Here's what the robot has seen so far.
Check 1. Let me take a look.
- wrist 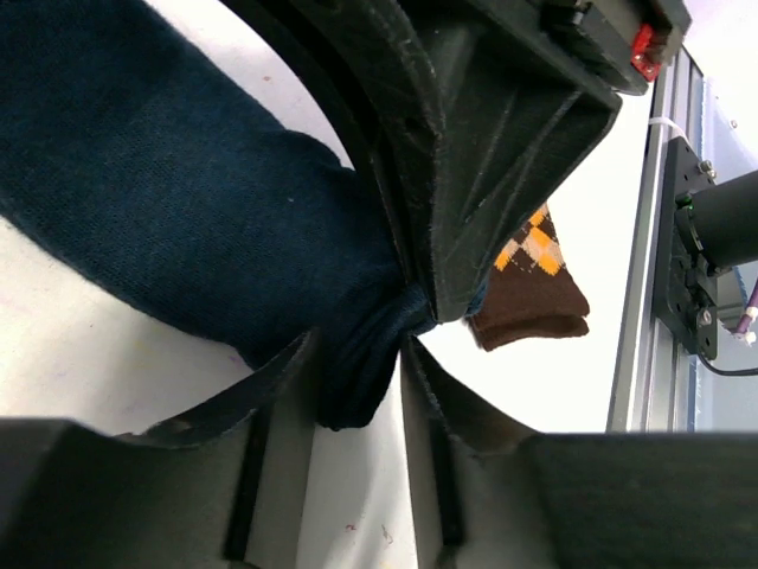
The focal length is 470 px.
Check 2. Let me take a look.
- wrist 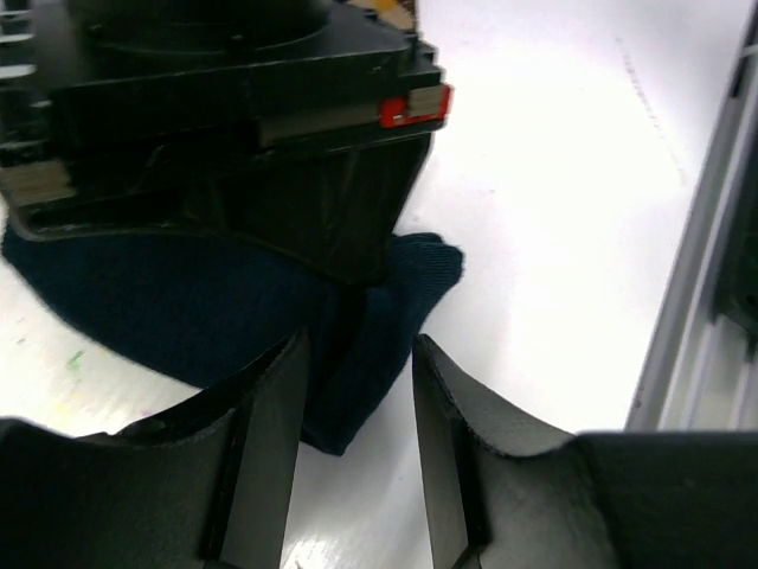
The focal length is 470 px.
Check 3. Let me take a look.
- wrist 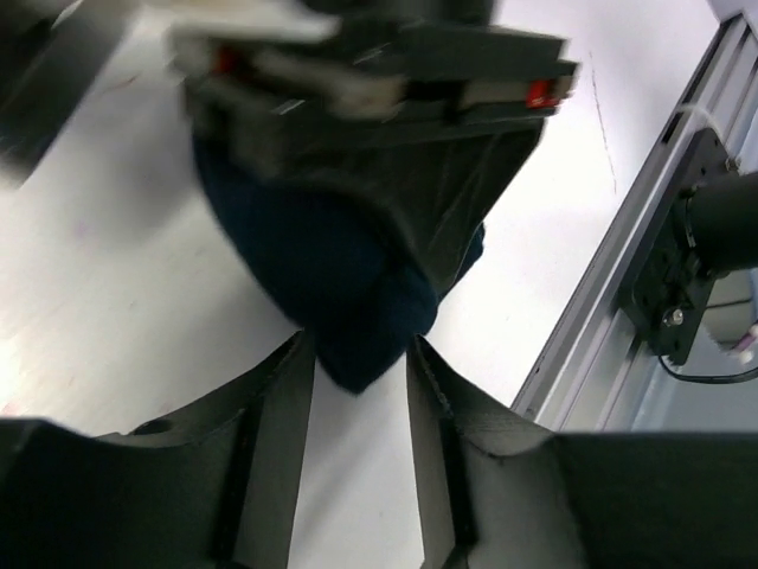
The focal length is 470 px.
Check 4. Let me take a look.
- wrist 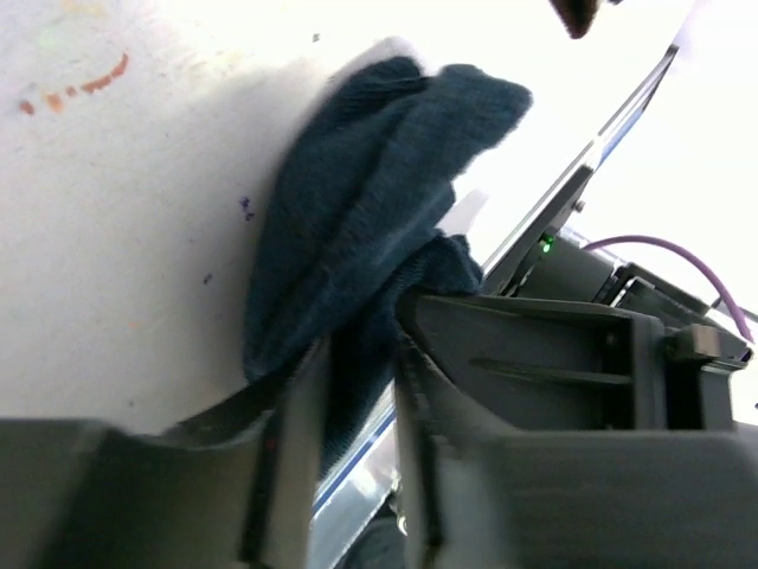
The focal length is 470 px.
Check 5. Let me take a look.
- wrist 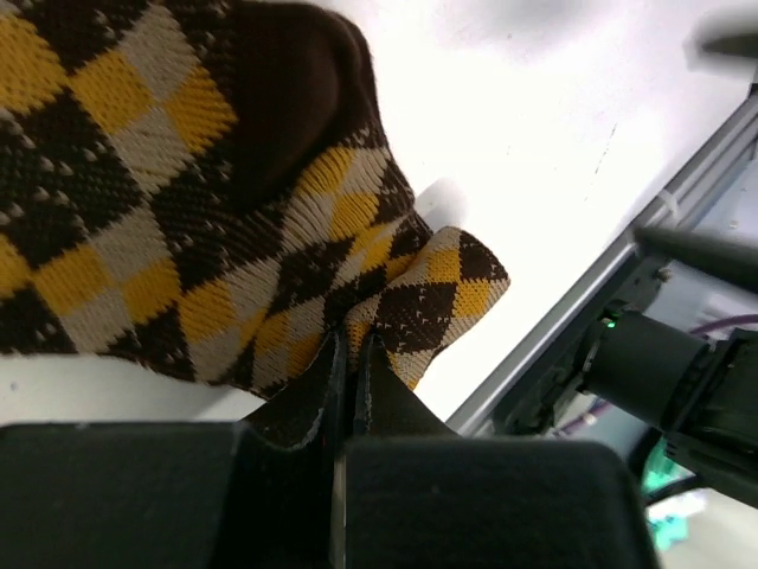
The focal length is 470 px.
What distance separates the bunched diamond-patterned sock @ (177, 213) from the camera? 9.9 cm
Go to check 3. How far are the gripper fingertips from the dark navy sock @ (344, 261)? 4.2 cm
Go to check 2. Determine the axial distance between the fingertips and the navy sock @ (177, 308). 2.0 cm
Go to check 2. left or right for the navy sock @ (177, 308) Left
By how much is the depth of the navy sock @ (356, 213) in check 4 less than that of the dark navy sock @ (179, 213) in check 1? 3.9 cm
